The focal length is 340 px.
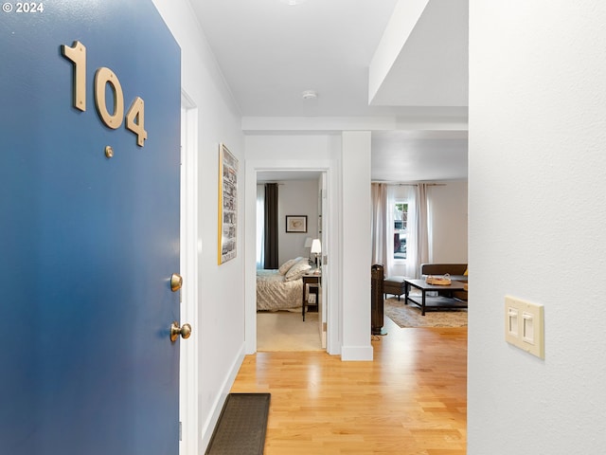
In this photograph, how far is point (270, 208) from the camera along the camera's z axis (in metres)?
7.56

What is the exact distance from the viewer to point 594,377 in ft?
1.85

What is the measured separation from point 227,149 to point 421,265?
561 cm

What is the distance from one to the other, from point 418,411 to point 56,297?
2.59 metres

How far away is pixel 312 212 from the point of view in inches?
302

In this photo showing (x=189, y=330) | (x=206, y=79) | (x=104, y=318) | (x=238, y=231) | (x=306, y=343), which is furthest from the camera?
(x=306, y=343)

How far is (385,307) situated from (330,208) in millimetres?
3058

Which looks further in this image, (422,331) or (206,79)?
(422,331)

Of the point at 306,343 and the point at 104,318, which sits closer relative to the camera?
the point at 104,318

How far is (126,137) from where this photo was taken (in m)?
0.90

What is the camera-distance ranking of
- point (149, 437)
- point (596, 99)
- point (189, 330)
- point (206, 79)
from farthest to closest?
1. point (206, 79)
2. point (189, 330)
3. point (149, 437)
4. point (596, 99)

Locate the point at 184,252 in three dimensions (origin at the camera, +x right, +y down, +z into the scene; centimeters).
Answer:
(-65, 14, 187)

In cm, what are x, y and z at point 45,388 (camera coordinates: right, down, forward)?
(-47, 29, 63)

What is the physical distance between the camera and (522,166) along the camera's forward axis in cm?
75

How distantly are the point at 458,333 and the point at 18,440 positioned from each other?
185 inches

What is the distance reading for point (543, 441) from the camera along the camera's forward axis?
679 mm

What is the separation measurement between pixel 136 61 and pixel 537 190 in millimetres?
1054

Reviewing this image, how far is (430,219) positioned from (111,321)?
7761 mm

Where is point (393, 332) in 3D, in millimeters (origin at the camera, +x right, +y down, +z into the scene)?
(1182, 1367, 4488)

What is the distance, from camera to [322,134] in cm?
365

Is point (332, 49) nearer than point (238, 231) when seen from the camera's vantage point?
Yes

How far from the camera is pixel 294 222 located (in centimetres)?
770

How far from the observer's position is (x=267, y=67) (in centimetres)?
242
